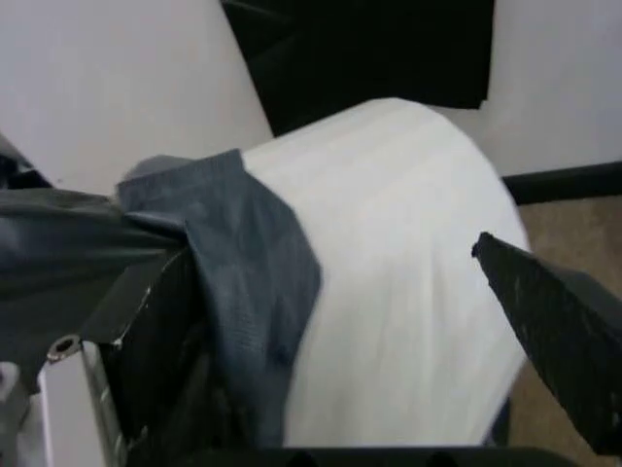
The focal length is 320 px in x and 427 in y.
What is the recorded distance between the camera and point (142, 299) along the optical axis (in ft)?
0.265

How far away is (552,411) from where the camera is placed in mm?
401

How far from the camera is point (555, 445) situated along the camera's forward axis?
1.260 feet

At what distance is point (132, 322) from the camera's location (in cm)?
7.5

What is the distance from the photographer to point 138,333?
0.256 ft

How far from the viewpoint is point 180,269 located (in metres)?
0.100

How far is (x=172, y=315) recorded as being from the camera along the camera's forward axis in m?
0.095
